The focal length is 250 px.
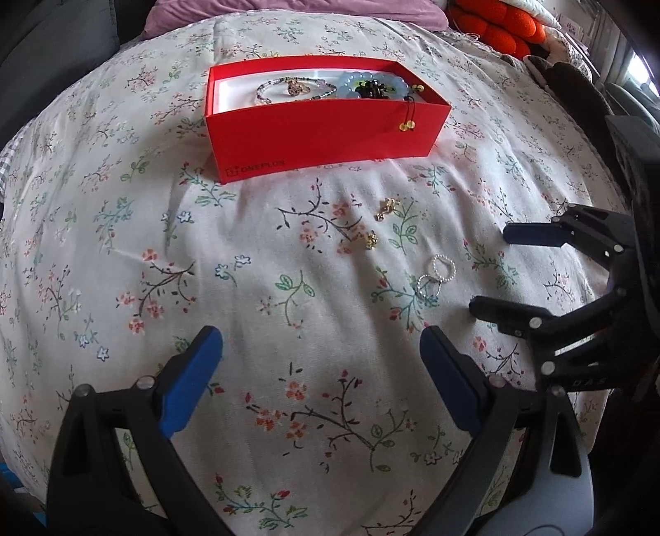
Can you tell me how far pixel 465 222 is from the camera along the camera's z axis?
0.546 feet

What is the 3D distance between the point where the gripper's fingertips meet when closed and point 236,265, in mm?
56

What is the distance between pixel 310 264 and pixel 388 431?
102 mm

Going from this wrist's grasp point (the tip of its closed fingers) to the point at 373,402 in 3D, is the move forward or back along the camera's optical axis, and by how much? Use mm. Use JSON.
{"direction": "back", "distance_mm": 19}

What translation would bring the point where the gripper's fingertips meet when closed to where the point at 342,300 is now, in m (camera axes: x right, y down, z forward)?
(0.013, -0.012, 0.006)

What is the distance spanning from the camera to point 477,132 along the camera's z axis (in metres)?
0.224

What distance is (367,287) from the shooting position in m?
0.141

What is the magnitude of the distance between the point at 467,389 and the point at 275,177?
0.542 ft

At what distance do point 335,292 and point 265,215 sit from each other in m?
0.064

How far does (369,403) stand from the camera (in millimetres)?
111

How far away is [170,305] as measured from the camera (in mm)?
122

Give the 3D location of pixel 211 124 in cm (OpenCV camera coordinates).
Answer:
(-6.2, -7.8, 12.1)

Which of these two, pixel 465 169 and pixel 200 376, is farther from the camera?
pixel 465 169

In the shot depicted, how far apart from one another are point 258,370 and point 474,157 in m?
0.251

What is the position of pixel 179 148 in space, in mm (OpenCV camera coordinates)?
(-114, -91, 171)

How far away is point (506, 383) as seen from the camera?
0.198 ft

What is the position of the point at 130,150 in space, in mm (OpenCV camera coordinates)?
(-177, -102, 173)

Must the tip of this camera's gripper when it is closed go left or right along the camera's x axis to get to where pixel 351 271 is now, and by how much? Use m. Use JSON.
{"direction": "right", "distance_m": 0.019}

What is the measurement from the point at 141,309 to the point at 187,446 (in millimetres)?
81

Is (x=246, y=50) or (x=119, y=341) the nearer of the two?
(x=119, y=341)

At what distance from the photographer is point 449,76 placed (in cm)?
28.8

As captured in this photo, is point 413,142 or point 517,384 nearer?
point 517,384

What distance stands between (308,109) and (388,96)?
0.086 m

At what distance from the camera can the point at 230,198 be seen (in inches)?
6.21

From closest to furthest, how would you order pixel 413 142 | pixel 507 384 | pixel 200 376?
1. pixel 507 384
2. pixel 200 376
3. pixel 413 142

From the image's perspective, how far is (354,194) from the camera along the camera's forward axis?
0.547 ft

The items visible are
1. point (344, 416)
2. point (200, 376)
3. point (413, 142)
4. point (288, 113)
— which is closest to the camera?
point (200, 376)
